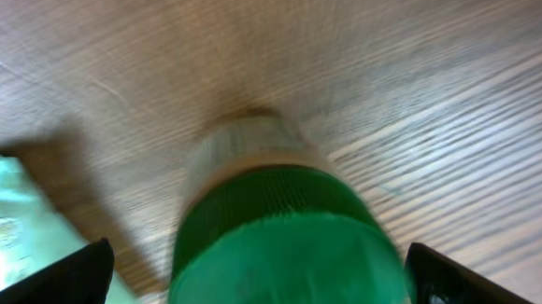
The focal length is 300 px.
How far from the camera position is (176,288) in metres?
0.07

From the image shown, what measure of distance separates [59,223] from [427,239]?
206mm

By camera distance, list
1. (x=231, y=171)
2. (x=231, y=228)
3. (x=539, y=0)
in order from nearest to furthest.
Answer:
(x=231, y=228) → (x=231, y=171) → (x=539, y=0)

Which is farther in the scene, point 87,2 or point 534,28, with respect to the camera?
point 534,28

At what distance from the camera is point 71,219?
0.15 metres

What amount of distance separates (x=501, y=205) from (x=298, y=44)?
166 mm

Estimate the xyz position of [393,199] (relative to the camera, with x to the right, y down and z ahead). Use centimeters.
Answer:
(7.1, 2.7, 17.8)

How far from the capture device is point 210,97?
0.453 ft

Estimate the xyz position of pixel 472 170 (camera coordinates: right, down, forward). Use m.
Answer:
(0.117, 0.011, 0.180)

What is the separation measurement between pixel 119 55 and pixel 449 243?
0.22 meters

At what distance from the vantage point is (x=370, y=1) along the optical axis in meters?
0.13

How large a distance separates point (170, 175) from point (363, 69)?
10.8 cm

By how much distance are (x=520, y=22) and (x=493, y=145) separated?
65mm

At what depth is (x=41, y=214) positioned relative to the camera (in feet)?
0.41

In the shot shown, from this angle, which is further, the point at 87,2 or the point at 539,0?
the point at 539,0

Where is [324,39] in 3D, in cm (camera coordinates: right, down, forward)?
(2.4, -5.1, 13.7)

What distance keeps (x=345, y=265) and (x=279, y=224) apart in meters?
0.02

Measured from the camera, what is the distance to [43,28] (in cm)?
11.7

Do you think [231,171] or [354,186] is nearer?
[231,171]

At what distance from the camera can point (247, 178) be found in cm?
8.6

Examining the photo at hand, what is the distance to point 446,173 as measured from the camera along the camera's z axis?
0.583 feet

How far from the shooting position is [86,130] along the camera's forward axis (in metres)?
0.13

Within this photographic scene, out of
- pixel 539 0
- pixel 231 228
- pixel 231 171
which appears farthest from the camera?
pixel 539 0
